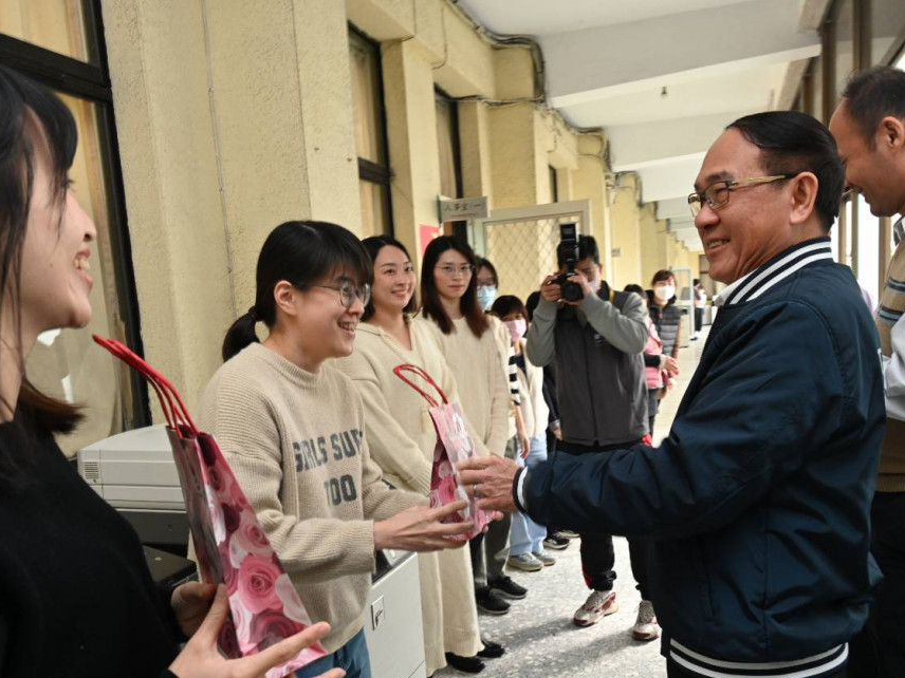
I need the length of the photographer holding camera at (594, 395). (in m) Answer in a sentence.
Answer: It's 1.48 m long.
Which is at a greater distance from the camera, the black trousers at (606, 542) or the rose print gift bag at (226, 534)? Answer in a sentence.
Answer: That would be the black trousers.
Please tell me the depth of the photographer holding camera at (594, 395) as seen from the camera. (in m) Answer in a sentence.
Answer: I'd say 3.23 m.
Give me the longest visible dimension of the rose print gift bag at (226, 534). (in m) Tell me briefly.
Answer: Probably 0.47 m.
